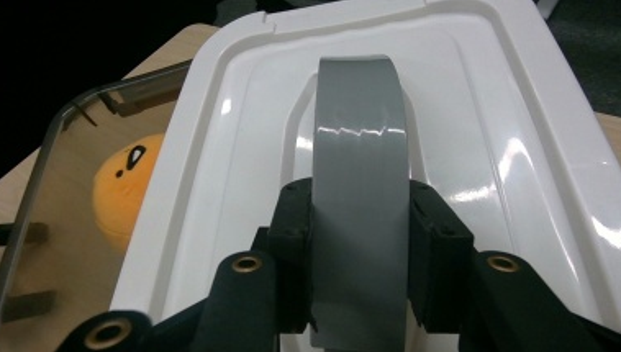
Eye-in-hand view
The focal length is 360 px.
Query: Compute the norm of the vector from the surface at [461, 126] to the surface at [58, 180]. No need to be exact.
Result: 26 cm
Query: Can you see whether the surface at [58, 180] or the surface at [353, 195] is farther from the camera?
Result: the surface at [58, 180]
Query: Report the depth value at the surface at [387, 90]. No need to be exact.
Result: 9 cm
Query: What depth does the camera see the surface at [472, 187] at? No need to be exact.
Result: 11 cm
